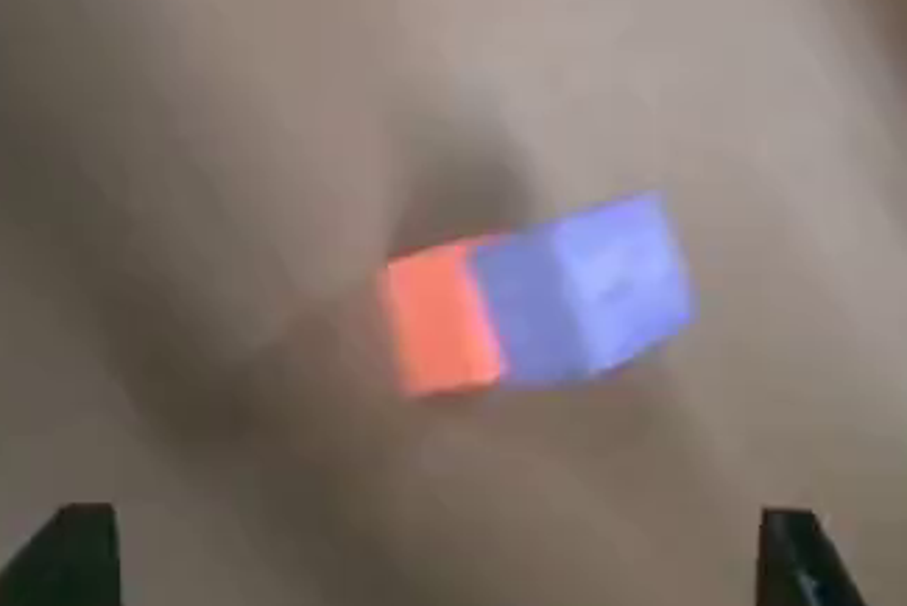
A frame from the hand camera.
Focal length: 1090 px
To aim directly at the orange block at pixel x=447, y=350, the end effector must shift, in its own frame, down.
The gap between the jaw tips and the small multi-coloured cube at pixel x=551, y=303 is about 27.0 centimetres.
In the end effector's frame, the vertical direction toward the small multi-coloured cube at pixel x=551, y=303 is down.
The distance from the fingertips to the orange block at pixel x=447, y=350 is 32.0 centimetres.
